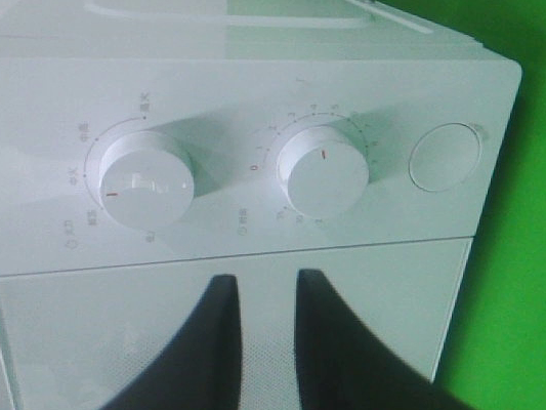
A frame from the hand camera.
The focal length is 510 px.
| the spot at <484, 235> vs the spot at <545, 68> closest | the spot at <545, 68> |
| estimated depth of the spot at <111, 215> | 7.9 inches |
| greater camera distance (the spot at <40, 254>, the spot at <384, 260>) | the spot at <384, 260> |
